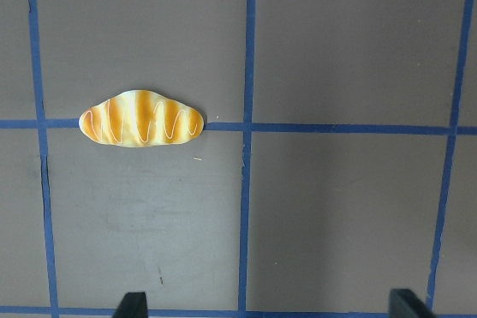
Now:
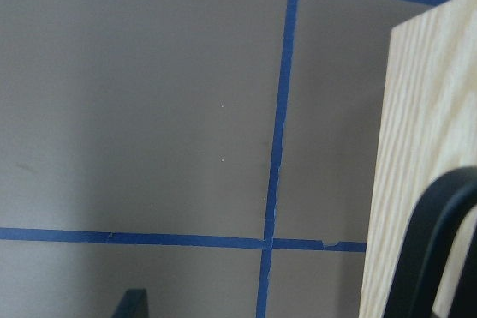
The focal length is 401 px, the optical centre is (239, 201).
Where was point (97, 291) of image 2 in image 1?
[323, 169]
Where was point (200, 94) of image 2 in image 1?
[403, 12]
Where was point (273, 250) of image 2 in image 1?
[457, 136]
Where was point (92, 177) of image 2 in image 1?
[322, 82]
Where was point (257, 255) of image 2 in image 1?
[443, 139]
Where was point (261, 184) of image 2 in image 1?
[449, 82]
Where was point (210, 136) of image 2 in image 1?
[409, 45]
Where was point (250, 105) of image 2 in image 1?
[441, 18]
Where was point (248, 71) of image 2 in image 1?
out of view
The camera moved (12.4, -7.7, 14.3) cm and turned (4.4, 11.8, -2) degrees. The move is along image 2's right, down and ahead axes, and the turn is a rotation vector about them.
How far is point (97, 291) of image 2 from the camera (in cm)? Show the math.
In image 1: (323, 169)
Lens distortion: small
Corrected for the turn = (323, 169) rotated by (-4.4, -11.8, 2) degrees = (240, 202)
Shift in x = 240 - 97 = 143 px
Pixels from centre = 240 - 239 = 1 px
Depth = (focal length × move right - pixels from centre × move ahead) / shift = (401 × 12.4 - 1 × 14.3) / 143 = (4972.4 - 14.3) / 143 = 4958.1 / 143 = 34.7 cm
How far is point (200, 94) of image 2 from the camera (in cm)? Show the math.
In image 1: (403, 12)
Lens distortion: small
Corrected for the turn = (403, 12) rotated by (-4.4, -11.8, 2) degrees = (315, 62)
Shift in x = 315 - 200 = 115 px
Pixels from centre = 315 - 239 = 76 px
Depth = (focal length × move right - pixels from centre × move ahead) / shift = (401 × 12.4 - 76 × 14.3) / 115 = (4972.4 - 1086.8) / 115 = 3885.6 / 115 = 33.8 cm
